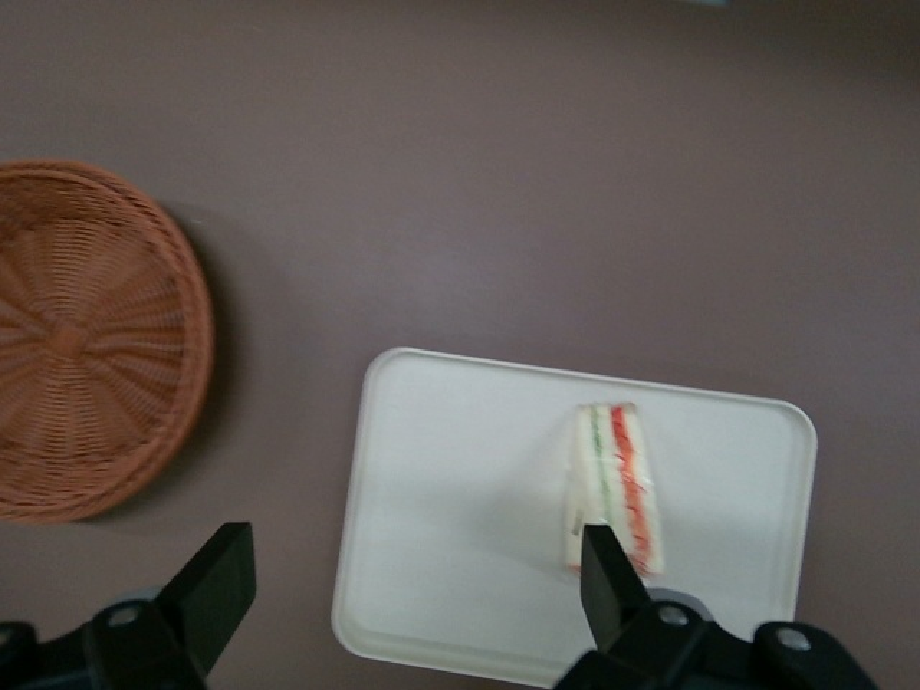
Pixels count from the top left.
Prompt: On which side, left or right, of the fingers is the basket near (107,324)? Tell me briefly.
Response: The basket near (107,324) lies to the gripper's left.

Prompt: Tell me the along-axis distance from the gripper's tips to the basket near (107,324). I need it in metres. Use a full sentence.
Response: The fingertips would draw even with the basket near (107,324) after a forward move of 0.327 m.

